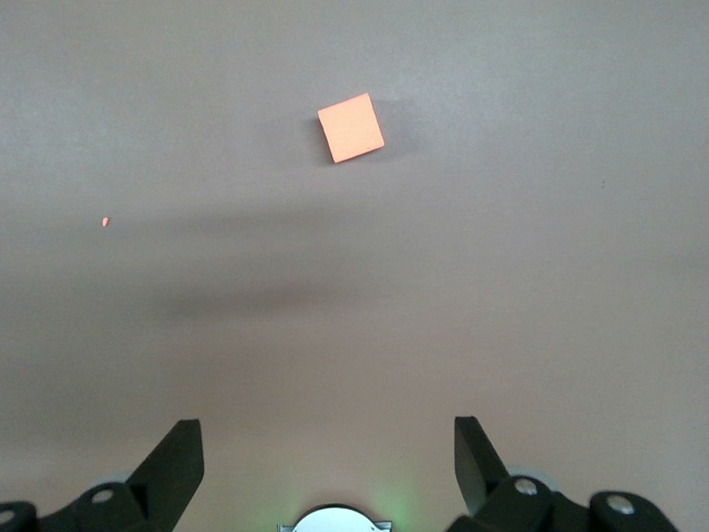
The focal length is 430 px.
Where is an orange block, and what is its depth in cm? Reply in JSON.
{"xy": [350, 126], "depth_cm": 47.0}
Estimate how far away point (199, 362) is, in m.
0.614
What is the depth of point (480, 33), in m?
0.501
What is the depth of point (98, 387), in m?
0.623
